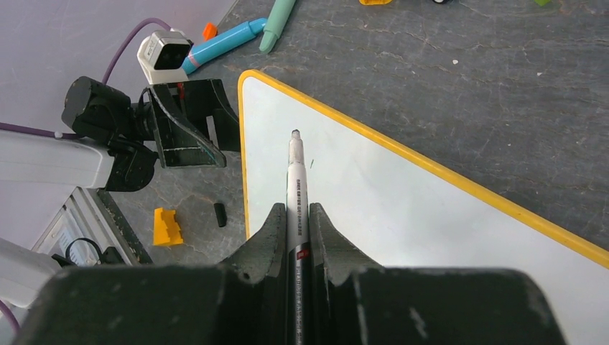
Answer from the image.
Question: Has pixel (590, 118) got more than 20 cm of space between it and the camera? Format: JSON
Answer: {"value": true}

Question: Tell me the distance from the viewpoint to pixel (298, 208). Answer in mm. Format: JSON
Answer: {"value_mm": 128}

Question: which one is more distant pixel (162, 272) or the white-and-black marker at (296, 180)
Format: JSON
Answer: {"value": "white-and-black marker at (296, 180)"}

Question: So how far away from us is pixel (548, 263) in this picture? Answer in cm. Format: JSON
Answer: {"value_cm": 16.4}

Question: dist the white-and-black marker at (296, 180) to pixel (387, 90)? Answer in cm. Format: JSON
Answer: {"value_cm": 35.6}

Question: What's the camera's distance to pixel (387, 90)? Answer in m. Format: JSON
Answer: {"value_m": 0.456}

